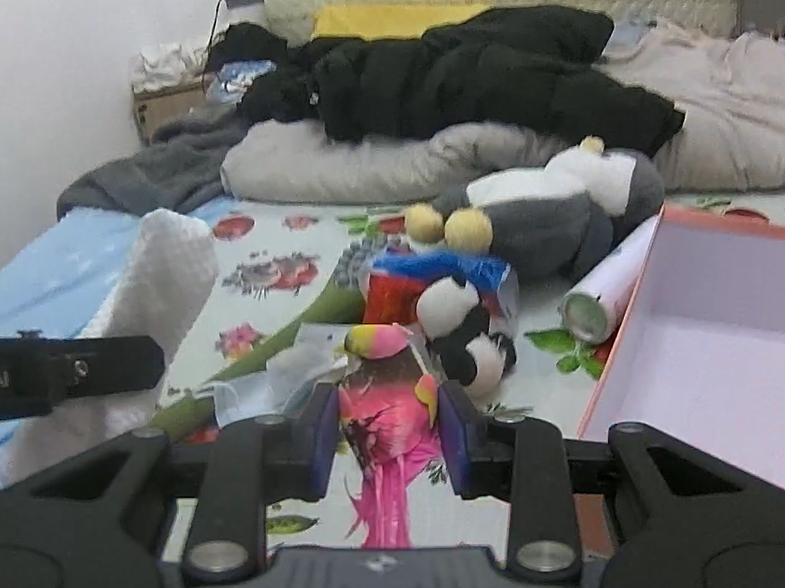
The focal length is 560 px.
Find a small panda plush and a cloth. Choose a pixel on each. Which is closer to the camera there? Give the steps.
Small panda plush: pixel (456, 324), depth ≈ 48.3 cm
Cloth: pixel (176, 175), depth ≈ 100.9 cm
Depths: 48.3 < 100.9
Closer: small panda plush
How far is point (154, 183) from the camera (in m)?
0.952
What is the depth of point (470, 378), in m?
0.454
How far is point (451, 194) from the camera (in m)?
0.649
